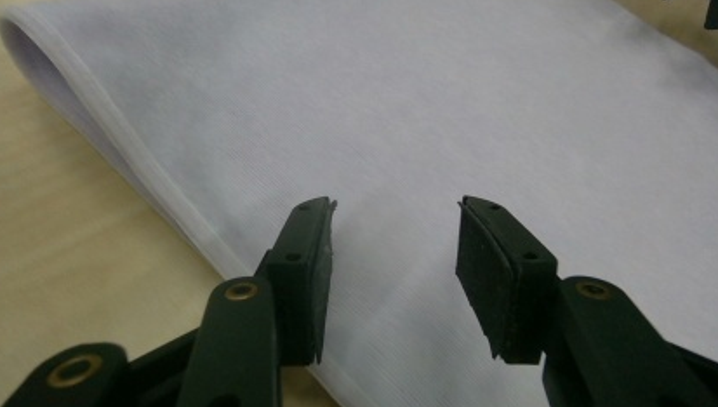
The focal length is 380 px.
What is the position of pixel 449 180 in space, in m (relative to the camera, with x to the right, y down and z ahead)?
(0.042, -0.011, 0.175)

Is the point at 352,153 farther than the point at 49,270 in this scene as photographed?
Yes

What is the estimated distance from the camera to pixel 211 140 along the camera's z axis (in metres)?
0.148

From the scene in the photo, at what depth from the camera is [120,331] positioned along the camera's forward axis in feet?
0.354

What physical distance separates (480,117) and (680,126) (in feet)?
0.527

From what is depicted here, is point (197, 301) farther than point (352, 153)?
No

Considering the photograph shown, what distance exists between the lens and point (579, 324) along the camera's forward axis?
0.060 meters

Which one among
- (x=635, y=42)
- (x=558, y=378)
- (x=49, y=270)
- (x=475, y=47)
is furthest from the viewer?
(x=635, y=42)

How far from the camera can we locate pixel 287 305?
7.2cm

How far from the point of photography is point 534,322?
0.244 feet

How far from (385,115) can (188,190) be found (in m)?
0.095

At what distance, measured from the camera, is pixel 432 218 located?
6.32 inches

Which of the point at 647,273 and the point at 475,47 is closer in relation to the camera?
the point at 647,273

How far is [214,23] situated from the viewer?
178 millimetres

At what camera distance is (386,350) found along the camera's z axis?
0.112 meters

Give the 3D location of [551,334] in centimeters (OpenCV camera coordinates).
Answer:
(3.7, 2.5, 7.2)

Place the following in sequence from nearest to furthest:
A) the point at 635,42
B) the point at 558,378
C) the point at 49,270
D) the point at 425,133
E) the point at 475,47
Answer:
the point at 558,378 → the point at 49,270 → the point at 425,133 → the point at 475,47 → the point at 635,42

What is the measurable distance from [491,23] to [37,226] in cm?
26.3

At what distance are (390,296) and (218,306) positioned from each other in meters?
0.072

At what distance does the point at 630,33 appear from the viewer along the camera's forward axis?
29.6 centimetres

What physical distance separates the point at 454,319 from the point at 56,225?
131mm

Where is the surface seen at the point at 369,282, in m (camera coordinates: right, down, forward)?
(0.003, 0.026, 0.126)
